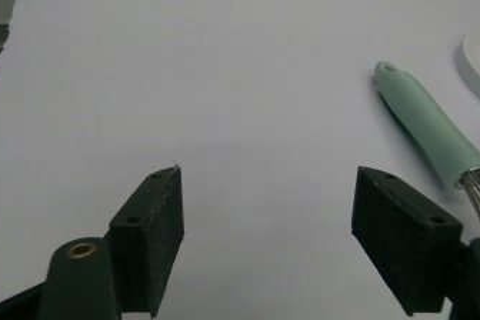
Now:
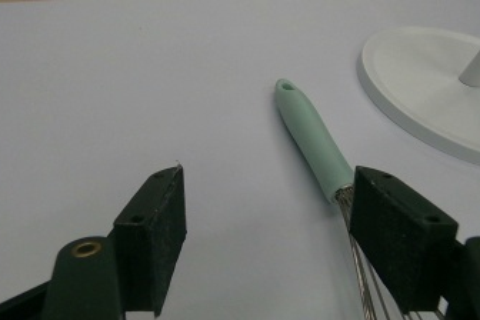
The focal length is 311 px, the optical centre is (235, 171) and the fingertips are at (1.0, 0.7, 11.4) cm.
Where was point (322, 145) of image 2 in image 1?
[440, 125]
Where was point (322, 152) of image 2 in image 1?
[440, 132]
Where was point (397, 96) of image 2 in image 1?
out of view
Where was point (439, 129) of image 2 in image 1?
out of view
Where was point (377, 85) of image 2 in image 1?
out of view
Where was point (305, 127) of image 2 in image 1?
[417, 107]
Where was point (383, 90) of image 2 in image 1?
out of view
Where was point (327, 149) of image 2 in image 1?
[447, 130]
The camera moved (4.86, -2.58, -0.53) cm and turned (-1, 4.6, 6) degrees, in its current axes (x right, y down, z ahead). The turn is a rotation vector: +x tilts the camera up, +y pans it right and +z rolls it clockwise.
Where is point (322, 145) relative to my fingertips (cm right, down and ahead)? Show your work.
Same point in image 1: (440, 125)
Lens distortion: small
With the camera's turn undone = (440, 125) rotated by (1, -4.6, -6) degrees = (401, 103)
Disparity in x = 401 − 322 = 79 px
Pixels from centre = 401 − 235 = 166 px
Depth = (focal length × move right − pixels from centre × move ahead) ÷ disparity = (311 × 4.86 − 166 × (-0.53)) ÷ 79 = (1511.46 − (-87.98)) ÷ 79 = 1599.44 ÷ 79 = 20.2 cm
Right of the camera = (x − centre x) × depth ÷ focal length = (322 − 235) × 20.2 ÷ 311 = 5.7 cm
Down from the camera = (y − centre y) × depth ÷ focal length = (145 − 171) × 20.2 ÷ 311 = -1.7 cm
From the fingertips = (right, down, depth) − fingertips = (5.7, -1.7, 20.2) − (1.0, 0.7, 11.4) = (4.7, -2.4, 8.8) cm
Between the fingers? no
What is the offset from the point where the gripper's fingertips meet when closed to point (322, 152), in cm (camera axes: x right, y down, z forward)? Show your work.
Same point in image 1: (440, 132)
Lens distortion: small
With the camera's turn undone = (440, 132) rotated by (1, -4.6, -6) degrees = (401, 109)
Disparity in x = 401 − 322 = 79 px
Pixels from centre = 401 − 235 = 166 px
Depth = (focal length × move right − pixels from centre × move ahead) ÷ disparity = (311 × 4.86 − 166 × (-0.53)) ÷ 79 = (1511.46 − (-87.98)) ÷ 79 = 1599.44 ÷ 79 = 20.2 cm
Right of the camera = (x − centre x) × depth ÷ focal length = (322 − 235) × 20.2 ÷ 311 = 5.7 cm
Down from the camera = (y − centre y) × depth ÷ focal length = (152 − 171) × 20.2 ÷ 311 = -1.2 cm
From the fingertips = (right, down, depth) − fingertips = (5.7, -1.2, 20.2) − (1.0, 0.7, 11.4) = (4.7, -1.9, 8.8) cm
Between the fingers? no
